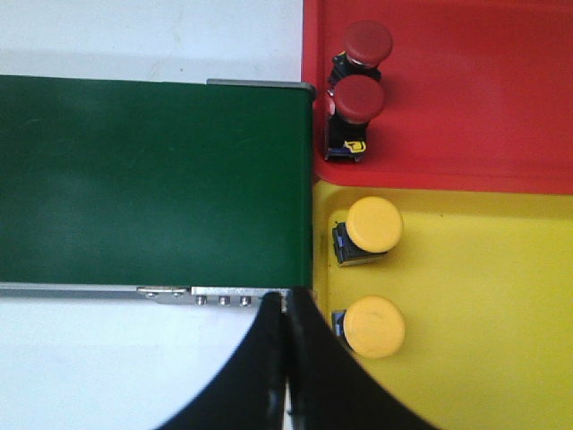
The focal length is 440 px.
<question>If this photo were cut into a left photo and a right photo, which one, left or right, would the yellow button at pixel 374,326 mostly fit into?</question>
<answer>Right.</answer>
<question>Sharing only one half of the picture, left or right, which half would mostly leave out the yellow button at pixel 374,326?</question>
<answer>Left.</answer>
